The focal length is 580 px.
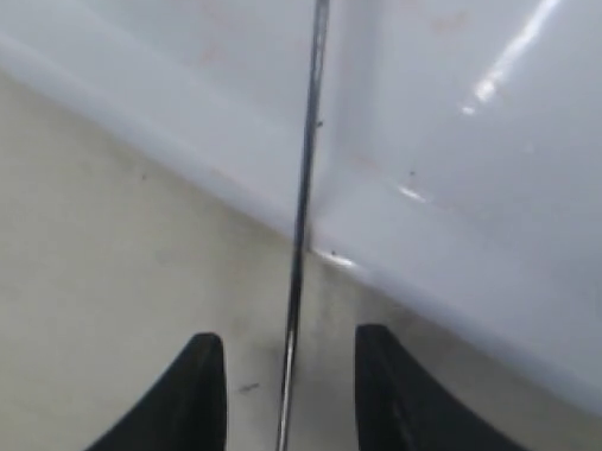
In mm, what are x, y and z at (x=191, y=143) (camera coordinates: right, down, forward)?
(-21, -16, 112)

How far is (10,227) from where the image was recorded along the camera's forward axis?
0.131m

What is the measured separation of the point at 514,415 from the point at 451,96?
76 mm

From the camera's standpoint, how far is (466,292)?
0.119m

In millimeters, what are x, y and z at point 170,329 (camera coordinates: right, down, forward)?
(-31, 24, 137)

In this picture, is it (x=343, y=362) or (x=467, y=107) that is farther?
(x=343, y=362)

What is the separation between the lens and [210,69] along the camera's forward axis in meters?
0.111

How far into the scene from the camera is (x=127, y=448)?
77mm

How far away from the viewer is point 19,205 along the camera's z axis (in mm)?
129

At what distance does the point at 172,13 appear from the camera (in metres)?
0.109

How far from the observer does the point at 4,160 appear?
0.410 feet

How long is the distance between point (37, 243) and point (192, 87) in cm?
5.3

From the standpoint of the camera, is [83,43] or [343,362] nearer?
[83,43]

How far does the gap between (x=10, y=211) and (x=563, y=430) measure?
0.441 feet

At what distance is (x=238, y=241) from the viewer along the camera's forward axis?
0.127 metres

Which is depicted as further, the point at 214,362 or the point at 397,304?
the point at 397,304

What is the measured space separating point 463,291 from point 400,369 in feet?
0.097

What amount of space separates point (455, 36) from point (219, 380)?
7.5 centimetres

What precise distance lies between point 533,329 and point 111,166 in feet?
0.307

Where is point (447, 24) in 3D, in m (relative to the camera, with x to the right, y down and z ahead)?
(0.026, -0.036, 0.106)

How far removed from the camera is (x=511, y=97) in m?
0.109
